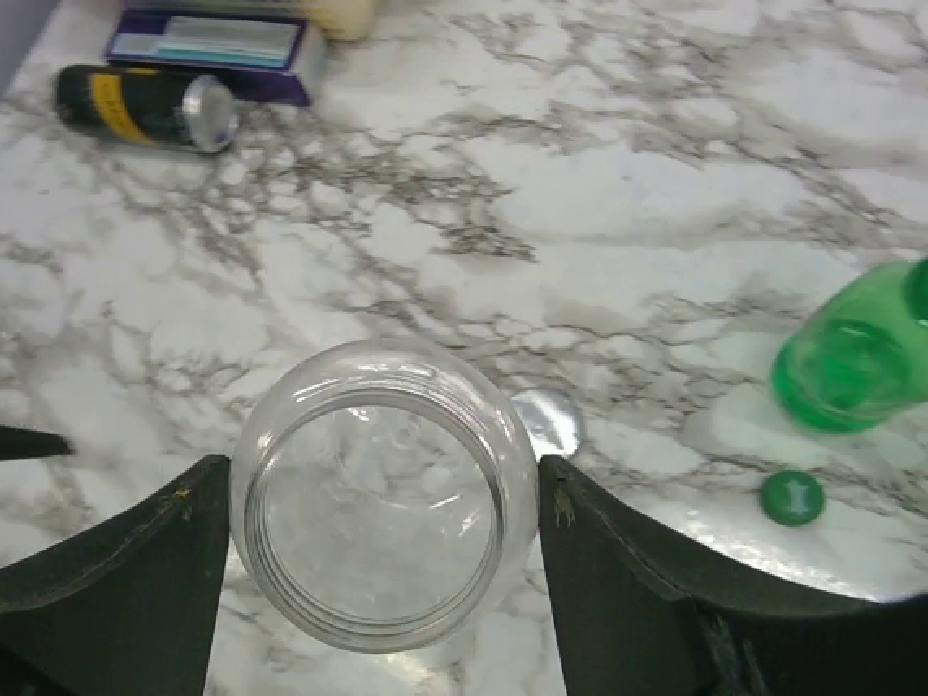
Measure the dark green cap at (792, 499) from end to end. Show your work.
Physical size ≈ 2.9 cm
Edges: (792, 470), (792, 526)
Size in the image = 526 - 470 = 56 px
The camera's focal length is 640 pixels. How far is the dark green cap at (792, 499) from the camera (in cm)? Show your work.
Distance from the camera = focal length · physical size / size in the image = 640 · 2.9 / 56 = 33.1 cm
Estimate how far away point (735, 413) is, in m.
0.369
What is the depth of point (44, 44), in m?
0.610
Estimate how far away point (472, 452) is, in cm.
14.9
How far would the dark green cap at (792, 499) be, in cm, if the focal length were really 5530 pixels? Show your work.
Distance from the camera = focal length · physical size / size in the image = 5530 · 2.9 / 56 = 286.4 cm
